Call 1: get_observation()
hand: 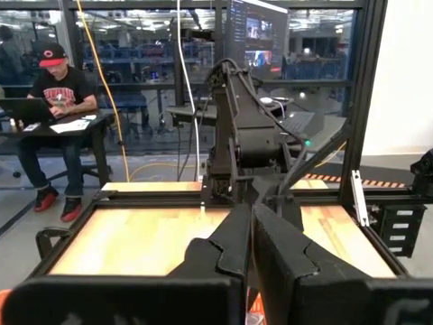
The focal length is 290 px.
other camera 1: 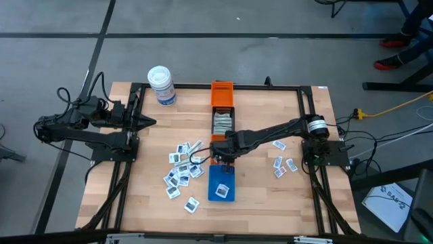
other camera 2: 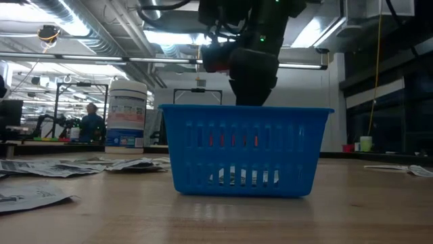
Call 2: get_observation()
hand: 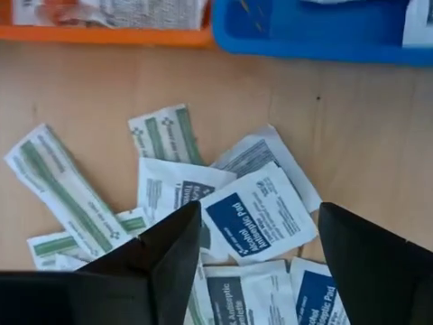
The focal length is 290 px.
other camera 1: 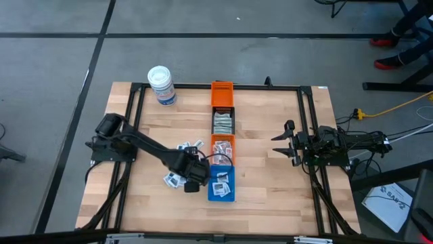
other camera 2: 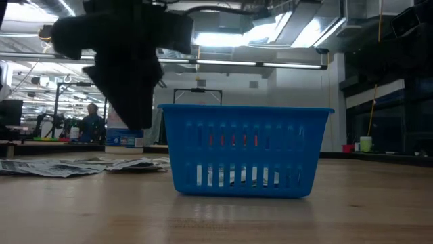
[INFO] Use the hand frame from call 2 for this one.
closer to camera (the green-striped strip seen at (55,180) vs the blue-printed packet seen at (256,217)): The blue-printed packet
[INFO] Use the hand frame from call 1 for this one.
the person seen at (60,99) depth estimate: 7 feet
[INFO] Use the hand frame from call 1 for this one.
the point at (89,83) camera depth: 7 feet
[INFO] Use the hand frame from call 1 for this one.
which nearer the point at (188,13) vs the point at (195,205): The point at (195,205)
